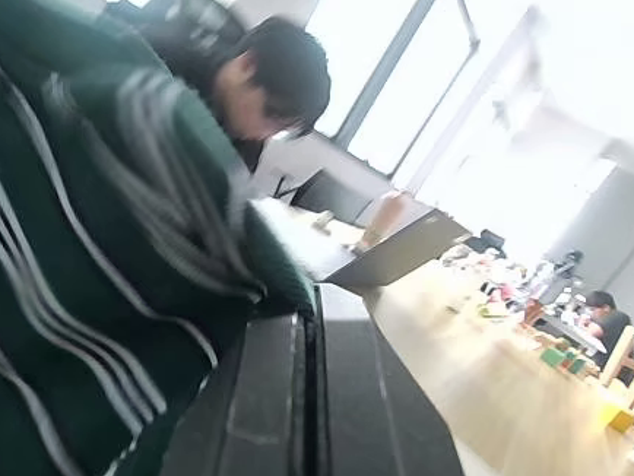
the surface at (95, 152) → the surface at (218, 164) length: 3 cm
the surface at (186, 154) to the surface at (63, 308) dist: 5 cm
the surface at (402, 367) ↔ the surface at (104, 411) distance: 7 cm
camera distance the surface at (186, 154) minus the surface at (402, 367): 2 cm
sensor-to-surface at (104, 411) distance: 9 cm
the surface at (63, 308) distance from lens: 10 cm
